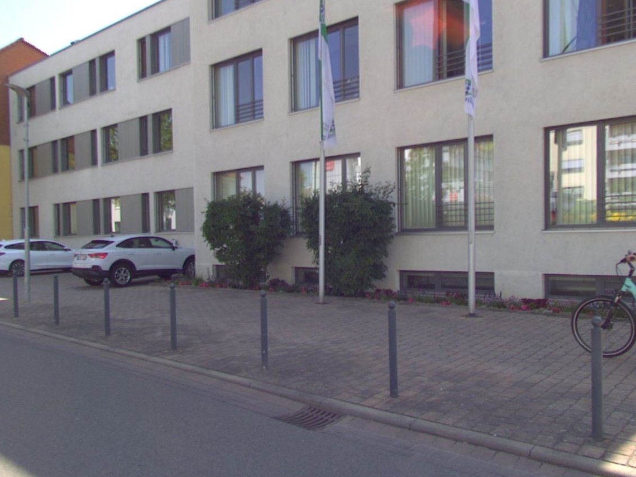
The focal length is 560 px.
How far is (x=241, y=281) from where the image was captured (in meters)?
14.6

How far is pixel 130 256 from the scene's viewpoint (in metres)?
17.1

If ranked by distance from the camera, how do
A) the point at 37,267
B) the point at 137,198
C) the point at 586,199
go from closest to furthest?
the point at 586,199 < the point at 37,267 < the point at 137,198

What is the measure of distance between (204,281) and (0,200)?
2208 cm

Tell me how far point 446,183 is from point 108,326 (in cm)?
772

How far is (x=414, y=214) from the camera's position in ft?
44.4

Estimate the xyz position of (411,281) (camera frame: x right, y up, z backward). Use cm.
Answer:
(234, -103, -1390)

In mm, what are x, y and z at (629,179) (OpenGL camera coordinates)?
(5771, 1069, -10350)

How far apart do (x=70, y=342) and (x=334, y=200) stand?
19.0 ft

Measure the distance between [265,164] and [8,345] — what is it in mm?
8704

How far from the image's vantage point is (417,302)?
1123cm

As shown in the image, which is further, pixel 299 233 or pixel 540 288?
pixel 299 233

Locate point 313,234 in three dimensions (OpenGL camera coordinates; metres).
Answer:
(-0.10, 0.08, -12.56)

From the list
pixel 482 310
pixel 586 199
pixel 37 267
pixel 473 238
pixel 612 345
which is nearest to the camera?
pixel 612 345

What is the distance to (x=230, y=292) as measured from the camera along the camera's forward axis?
14414 millimetres

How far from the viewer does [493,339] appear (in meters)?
7.73

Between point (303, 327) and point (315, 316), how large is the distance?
121 centimetres

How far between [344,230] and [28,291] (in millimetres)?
10668

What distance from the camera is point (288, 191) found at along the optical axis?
15.2 meters

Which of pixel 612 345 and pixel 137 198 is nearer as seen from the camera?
pixel 612 345

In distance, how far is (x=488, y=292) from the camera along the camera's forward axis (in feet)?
38.3

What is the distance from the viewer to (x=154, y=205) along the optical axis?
78.2 ft

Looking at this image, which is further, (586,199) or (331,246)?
(331,246)
